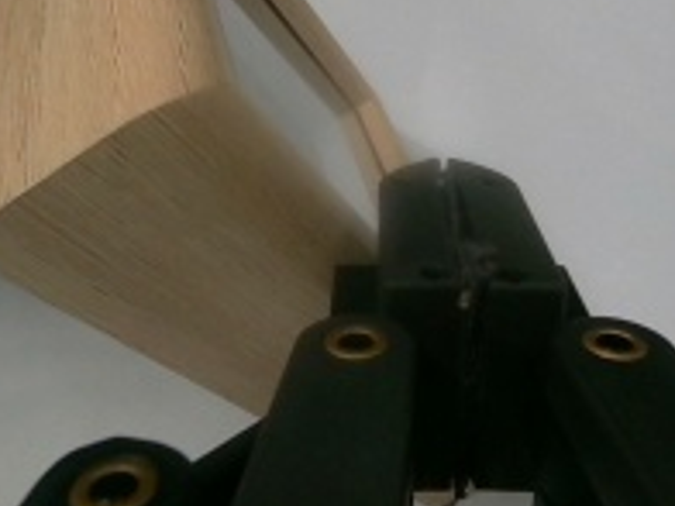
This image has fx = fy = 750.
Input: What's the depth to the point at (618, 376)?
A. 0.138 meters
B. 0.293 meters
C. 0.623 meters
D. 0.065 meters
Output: D
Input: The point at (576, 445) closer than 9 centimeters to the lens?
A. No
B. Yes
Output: B
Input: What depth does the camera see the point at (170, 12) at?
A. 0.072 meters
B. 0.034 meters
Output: A
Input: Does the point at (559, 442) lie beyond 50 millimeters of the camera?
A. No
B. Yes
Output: B
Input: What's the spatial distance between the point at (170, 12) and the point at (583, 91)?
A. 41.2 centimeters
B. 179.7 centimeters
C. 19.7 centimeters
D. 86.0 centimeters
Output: C
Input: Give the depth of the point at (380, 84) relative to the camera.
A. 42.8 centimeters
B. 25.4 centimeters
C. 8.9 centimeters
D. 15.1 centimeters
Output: B
